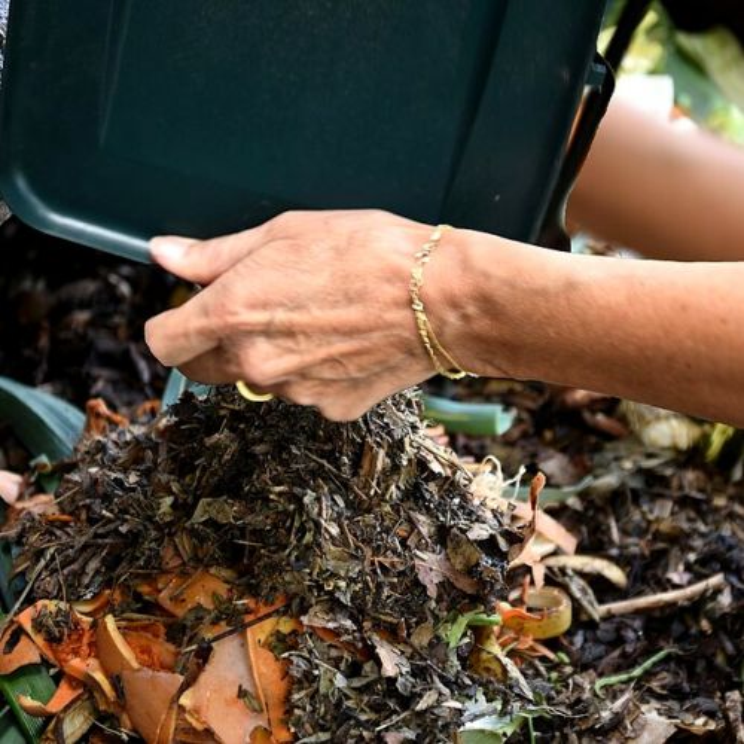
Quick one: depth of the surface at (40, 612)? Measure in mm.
751 millimeters
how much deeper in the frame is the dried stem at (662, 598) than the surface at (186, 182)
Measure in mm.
173 millimeters
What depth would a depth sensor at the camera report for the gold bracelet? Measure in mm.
667 millimeters
